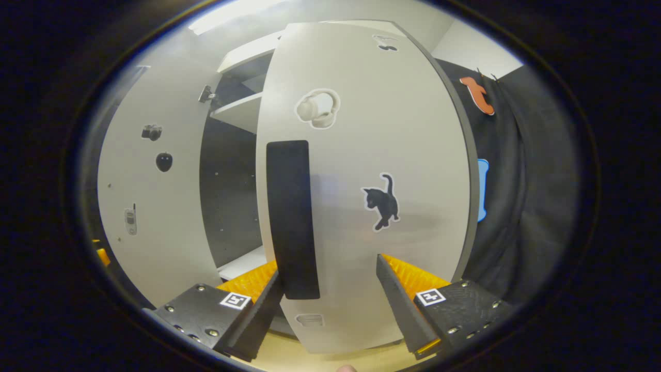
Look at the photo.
**Which is farther from the spot the photo was taken from, pixel 371,218 or pixel 399,287? Tell me briefly.**
It would be pixel 371,218.

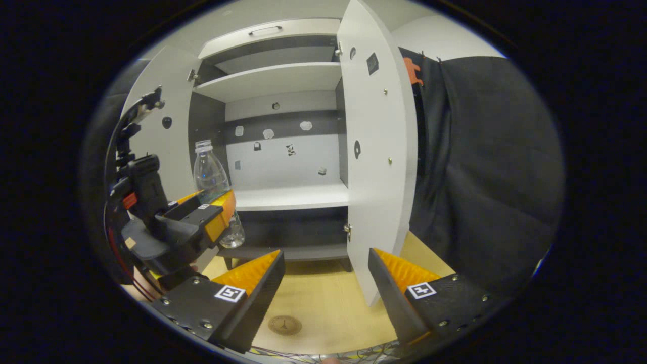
**Which is farther from the spot the photo was taken from, pixel 378,224 or pixel 258,155? Tell me briefly.**
It would be pixel 258,155.

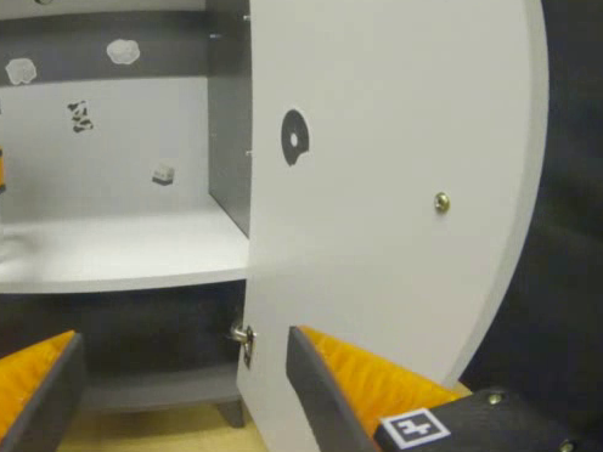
**Which is farther from the spot the photo was taken from, pixel 359,11 or pixel 101,184? Tell me briefly.**
It would be pixel 101,184.

